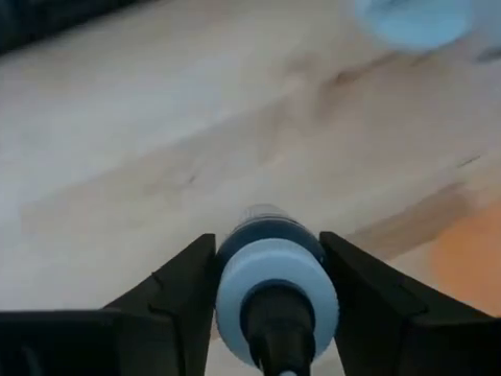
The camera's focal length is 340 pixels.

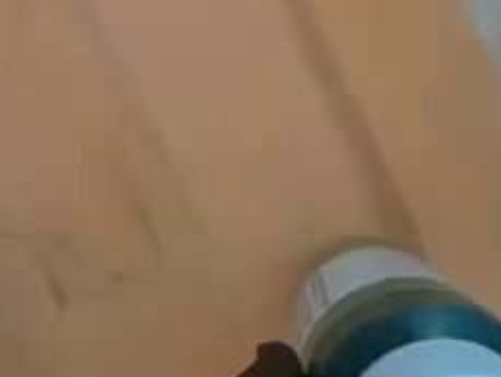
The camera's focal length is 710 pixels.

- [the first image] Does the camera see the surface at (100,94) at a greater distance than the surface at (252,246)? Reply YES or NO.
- YES
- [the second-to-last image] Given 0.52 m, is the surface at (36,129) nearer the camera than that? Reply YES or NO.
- YES
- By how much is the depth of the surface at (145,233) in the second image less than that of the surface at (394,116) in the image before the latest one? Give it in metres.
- 0.054 m
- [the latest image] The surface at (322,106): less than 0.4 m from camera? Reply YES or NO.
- YES
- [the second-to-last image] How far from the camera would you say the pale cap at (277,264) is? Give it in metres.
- about 0.077 m
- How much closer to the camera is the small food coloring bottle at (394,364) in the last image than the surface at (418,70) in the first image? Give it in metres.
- 0.158 m
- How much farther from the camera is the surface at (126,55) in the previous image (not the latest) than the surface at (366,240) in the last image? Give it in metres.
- 0.037 m
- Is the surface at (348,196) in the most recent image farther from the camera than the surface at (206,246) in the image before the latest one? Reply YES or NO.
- YES
